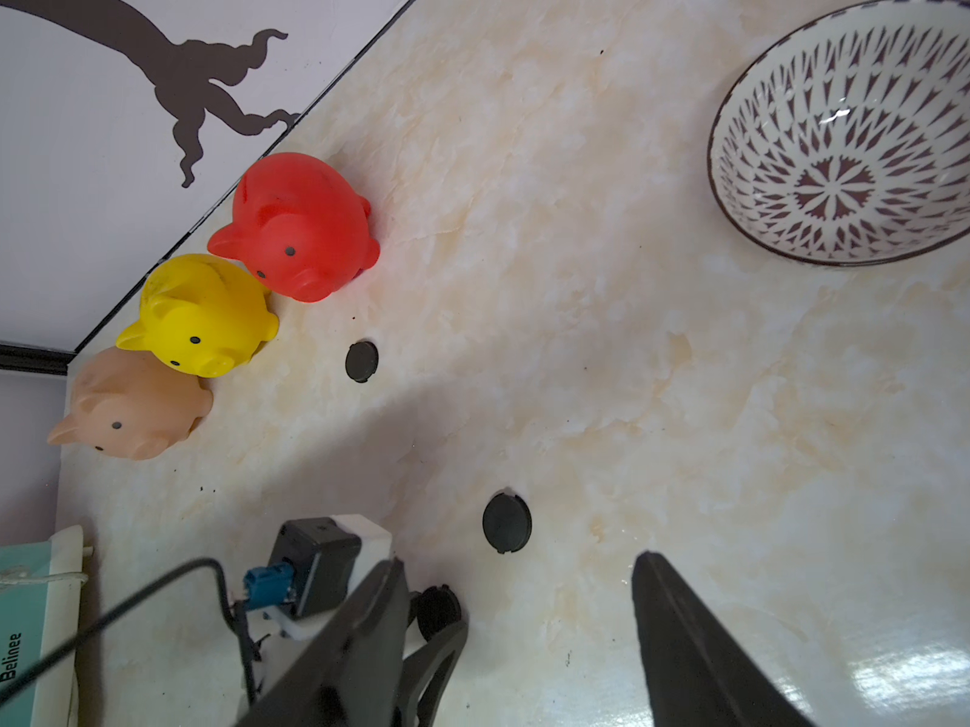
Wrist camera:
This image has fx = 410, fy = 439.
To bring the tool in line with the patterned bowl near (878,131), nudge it right.
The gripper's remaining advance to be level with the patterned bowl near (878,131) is 169 mm.
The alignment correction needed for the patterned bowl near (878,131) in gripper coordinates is 180 mm right and 88 mm up.
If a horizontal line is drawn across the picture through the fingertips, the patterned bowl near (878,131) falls above it.
